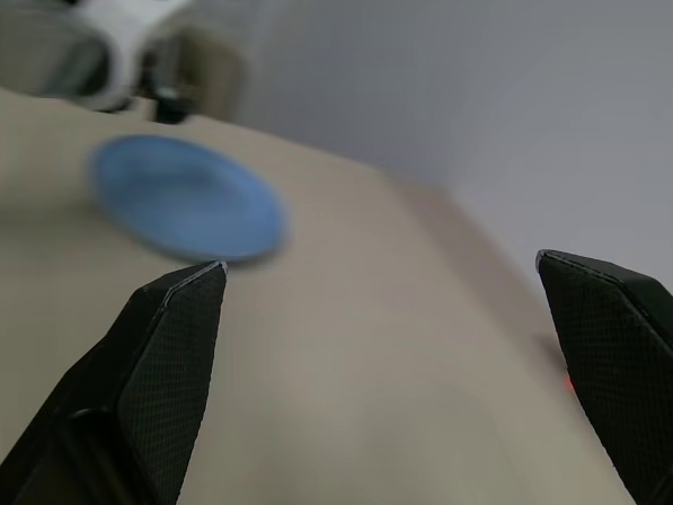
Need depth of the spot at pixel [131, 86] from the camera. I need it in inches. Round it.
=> 11 in
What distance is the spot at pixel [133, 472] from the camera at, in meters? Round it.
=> 0.06 m
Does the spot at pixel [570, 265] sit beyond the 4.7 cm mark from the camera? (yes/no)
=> yes
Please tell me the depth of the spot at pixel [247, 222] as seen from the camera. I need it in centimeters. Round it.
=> 46 cm
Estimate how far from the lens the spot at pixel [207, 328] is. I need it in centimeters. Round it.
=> 9 cm
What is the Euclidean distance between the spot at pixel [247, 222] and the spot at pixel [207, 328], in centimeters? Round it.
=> 38 cm
